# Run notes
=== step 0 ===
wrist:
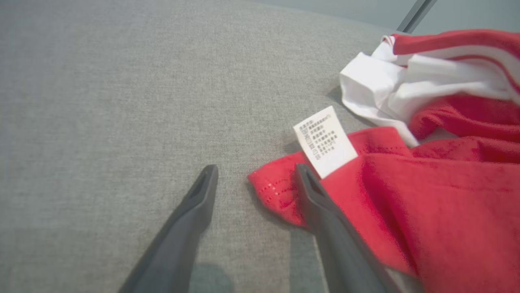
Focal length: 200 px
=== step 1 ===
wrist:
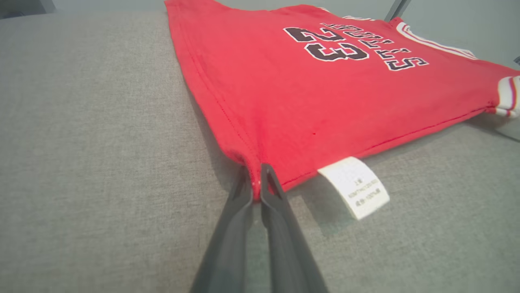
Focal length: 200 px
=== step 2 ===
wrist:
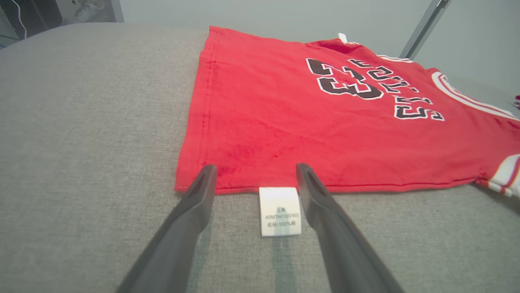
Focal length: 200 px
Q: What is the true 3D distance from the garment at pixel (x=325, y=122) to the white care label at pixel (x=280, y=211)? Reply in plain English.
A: Around 0.102 m, point to point.
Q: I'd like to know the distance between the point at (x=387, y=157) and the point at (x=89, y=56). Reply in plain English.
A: ~0.341 m
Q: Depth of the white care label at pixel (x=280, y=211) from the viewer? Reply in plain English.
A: Roughly 0.130 m.
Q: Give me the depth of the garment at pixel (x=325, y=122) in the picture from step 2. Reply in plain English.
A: 0.194 m or so.
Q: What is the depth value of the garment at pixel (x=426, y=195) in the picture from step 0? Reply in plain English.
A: Close to 0.088 m.
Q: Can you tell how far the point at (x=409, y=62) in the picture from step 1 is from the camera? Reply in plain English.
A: About 0.227 m.
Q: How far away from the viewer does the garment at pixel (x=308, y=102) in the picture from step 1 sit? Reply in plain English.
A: Roughly 0.162 m.
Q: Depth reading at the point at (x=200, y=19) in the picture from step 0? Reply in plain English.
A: 0.200 m from the camera.
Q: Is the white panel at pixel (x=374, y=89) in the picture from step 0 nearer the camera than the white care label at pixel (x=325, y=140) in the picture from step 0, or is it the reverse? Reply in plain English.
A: Looks like the white care label.
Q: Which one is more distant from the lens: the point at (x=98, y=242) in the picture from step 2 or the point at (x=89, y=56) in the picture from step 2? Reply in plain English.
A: My answer is the point at (x=89, y=56) in the picture from step 2.
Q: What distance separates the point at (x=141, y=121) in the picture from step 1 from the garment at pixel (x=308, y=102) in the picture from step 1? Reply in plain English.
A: Close to 0.127 m.
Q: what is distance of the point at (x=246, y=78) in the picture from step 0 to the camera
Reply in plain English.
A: The point at (x=246, y=78) in the picture from step 0 sits about 0.155 m away.
